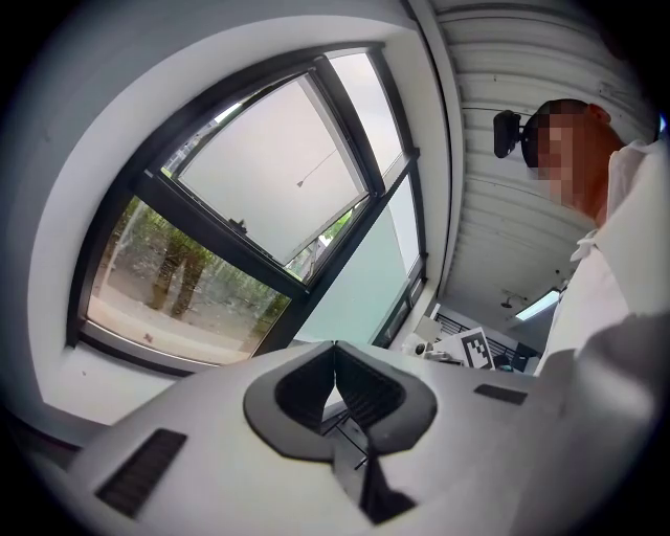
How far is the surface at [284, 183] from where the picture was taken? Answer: 30.5 inches
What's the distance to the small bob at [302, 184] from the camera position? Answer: 32.4 inches
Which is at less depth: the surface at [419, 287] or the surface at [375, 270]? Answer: The surface at [375, 270]
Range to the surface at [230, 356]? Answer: 30.8 inches
